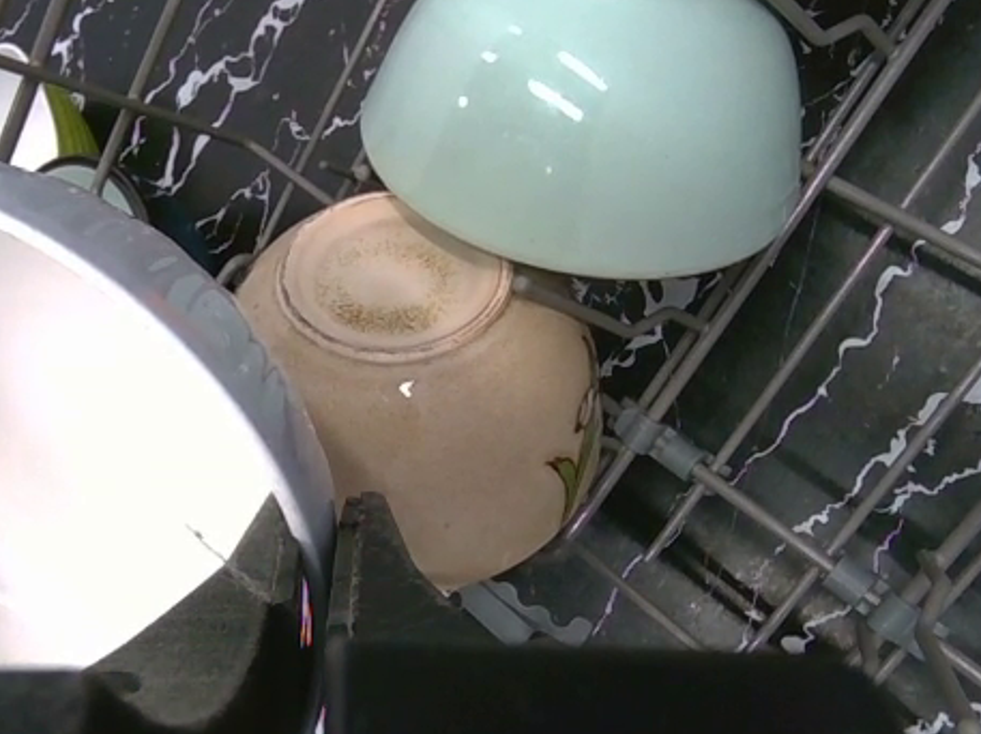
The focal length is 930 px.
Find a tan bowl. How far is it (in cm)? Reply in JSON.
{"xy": [438, 370], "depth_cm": 21.7}
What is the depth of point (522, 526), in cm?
23.6
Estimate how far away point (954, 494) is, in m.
0.273
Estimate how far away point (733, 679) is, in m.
0.034
